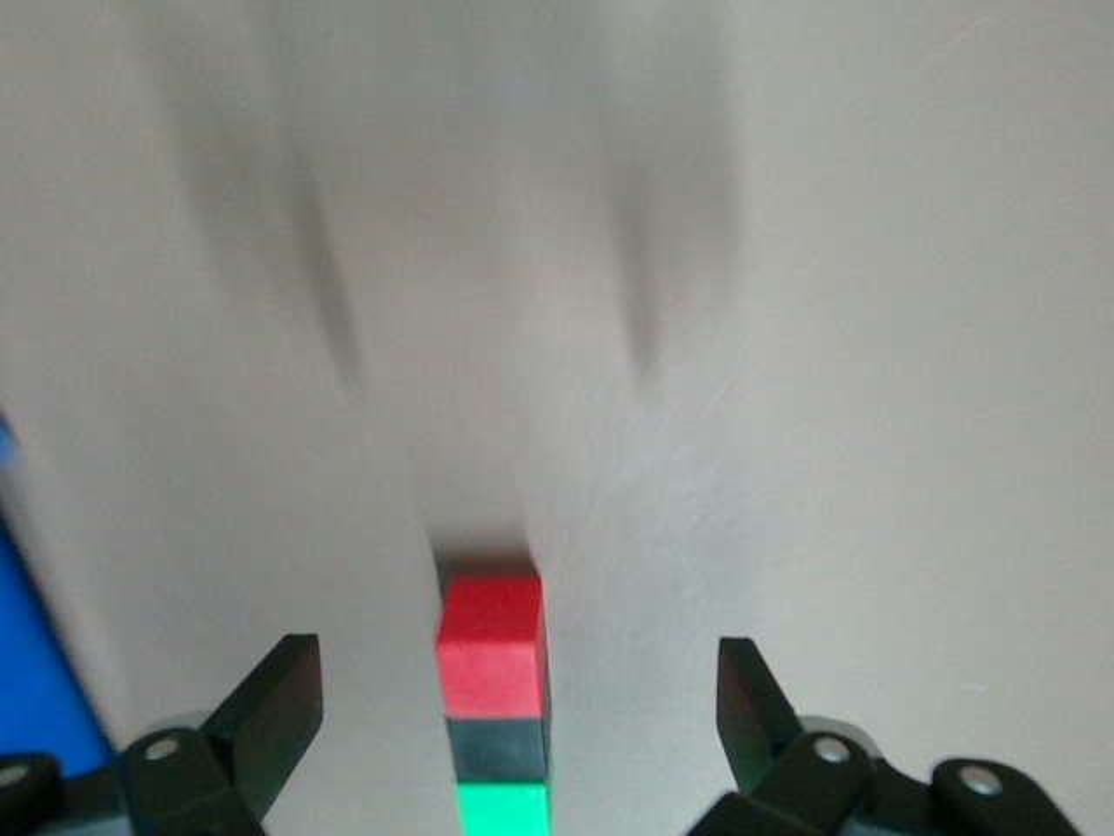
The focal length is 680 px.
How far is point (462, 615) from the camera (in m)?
0.222
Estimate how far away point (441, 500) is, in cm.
24.2
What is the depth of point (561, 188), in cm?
19.9
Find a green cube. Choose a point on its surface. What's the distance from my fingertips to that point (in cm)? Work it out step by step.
Where the fingertips would meet: pixel (520, 680), depth ≈ 16.4 cm
Green cube: pixel (493, 809), depth ≈ 23.3 cm
Ahead = object depth - fingertip depth = 23.3 - 16.4 = 6.9 cm
Right of the fingertips ≈ -1.4 cm
Down from the fingertips ≈ 7.1 cm
Distance = sqrt(ahead^2 + right^2 + down^2) = sqrt(6.9^2 + (-1.4)^2 + 7.1^2) = 10.0 cm
